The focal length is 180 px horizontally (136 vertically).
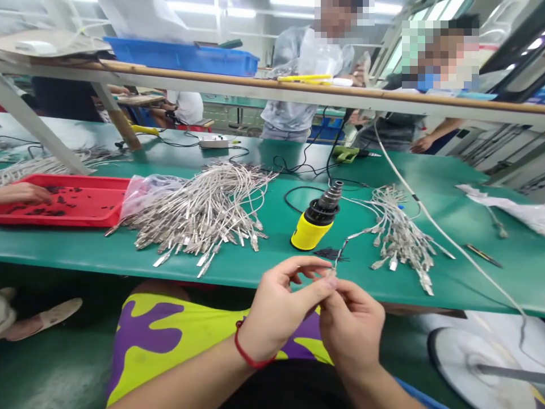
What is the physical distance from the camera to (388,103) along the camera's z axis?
17.06 inches

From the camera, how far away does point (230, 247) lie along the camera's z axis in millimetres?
498

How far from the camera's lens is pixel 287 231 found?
1.876 feet

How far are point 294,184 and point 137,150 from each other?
0.86 metres

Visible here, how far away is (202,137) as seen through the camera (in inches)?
38.60

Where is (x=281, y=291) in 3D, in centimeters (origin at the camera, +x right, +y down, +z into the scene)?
(1.0, 13.4, 20.9)

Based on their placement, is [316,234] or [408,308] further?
[408,308]

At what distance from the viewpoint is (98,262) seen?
1.492 feet

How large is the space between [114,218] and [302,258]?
560mm

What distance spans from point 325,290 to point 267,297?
67 mm

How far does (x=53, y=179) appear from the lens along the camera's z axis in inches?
24.81

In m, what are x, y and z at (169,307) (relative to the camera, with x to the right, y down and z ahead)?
(-0.263, 0.348, 0.450)

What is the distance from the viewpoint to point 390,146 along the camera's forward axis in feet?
4.39

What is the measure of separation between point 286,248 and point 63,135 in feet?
5.06

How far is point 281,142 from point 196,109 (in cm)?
129.2

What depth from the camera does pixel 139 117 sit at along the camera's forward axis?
217.4 cm

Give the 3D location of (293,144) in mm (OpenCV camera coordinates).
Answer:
(142, -522, 1184)

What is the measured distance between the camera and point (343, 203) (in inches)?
29.11

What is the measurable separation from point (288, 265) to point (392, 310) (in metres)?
1.29
